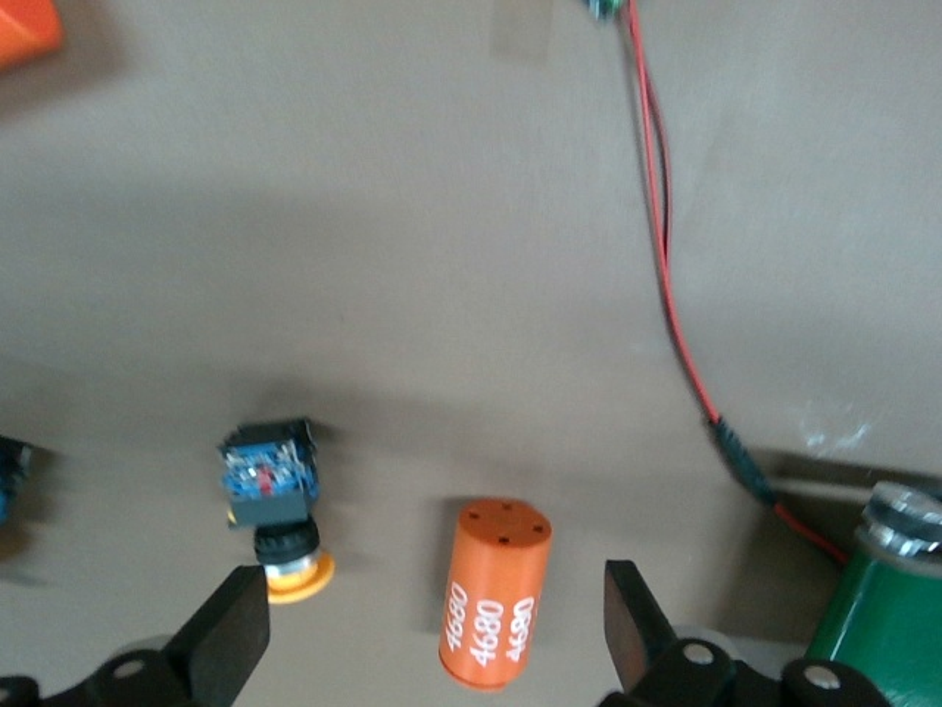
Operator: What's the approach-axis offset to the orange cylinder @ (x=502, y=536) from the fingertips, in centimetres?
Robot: 9.3
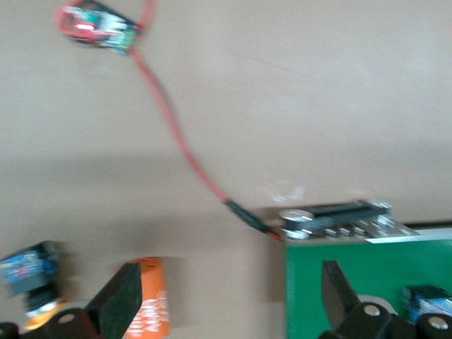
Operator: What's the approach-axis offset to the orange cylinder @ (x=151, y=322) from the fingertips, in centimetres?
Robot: 13.3
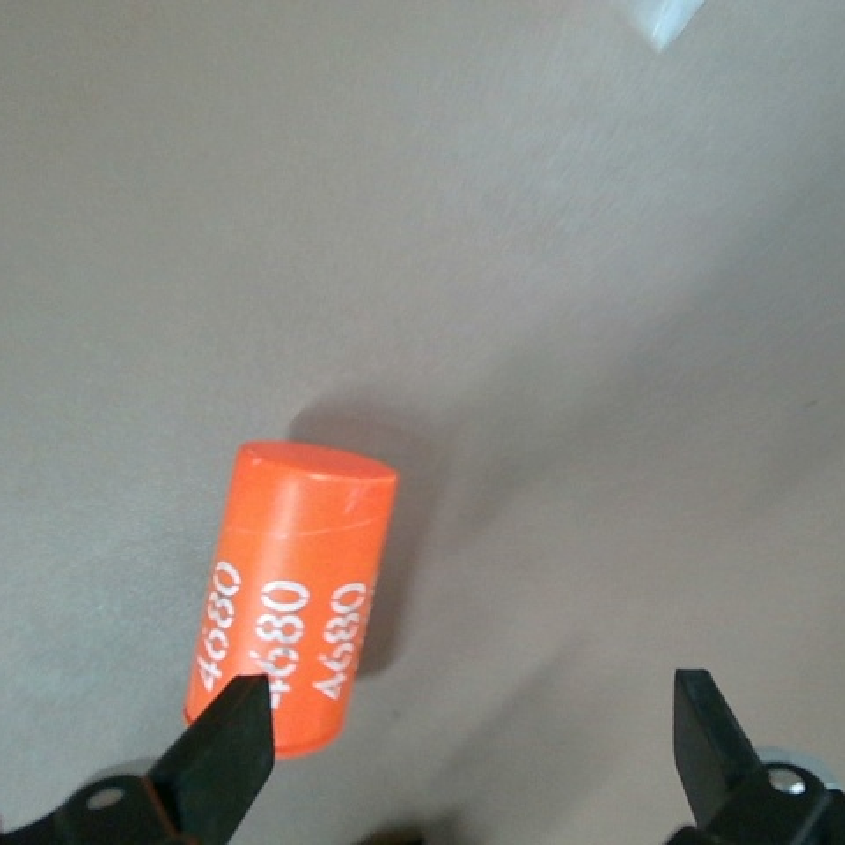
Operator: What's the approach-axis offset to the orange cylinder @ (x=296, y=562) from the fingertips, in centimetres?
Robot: 1.9
